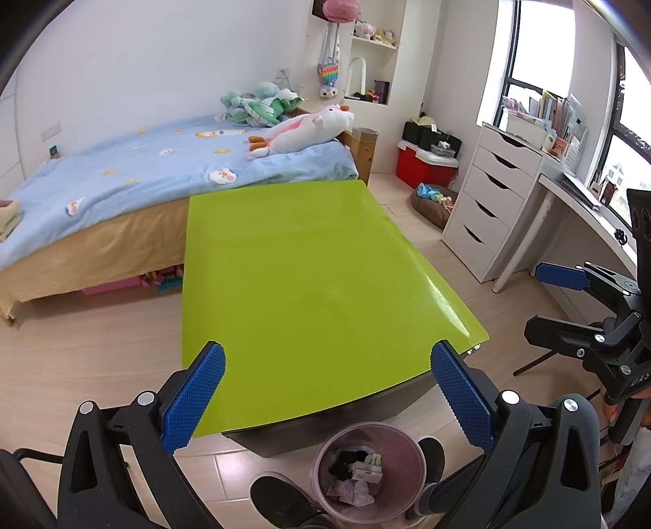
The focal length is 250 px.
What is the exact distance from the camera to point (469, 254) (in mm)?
1109

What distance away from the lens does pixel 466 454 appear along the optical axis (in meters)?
0.514

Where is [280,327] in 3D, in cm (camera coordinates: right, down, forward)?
(-6.7, 7.2, 34.0)

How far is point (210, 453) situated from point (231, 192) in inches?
27.35

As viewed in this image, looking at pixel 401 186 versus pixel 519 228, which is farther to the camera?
pixel 401 186

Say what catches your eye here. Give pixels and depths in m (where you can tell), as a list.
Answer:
- green table (305, 285): 0.404 m
- pink waste bin (366, 426): 0.406 m
- bed (122, 179)

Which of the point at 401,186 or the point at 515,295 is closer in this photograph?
the point at 515,295

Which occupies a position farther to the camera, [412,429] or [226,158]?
[226,158]

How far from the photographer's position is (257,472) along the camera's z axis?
461mm

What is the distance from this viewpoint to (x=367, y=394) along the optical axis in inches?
11.10

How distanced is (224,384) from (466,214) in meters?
1.217

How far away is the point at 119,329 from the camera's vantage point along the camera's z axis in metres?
0.662

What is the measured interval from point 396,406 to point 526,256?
1.171 meters

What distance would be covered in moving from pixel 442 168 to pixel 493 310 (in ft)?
3.744

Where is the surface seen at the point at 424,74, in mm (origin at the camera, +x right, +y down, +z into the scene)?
(737, -1548, 1356)

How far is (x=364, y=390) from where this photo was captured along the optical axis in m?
0.285

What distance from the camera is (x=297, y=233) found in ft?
1.650

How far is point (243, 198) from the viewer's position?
0.585 m
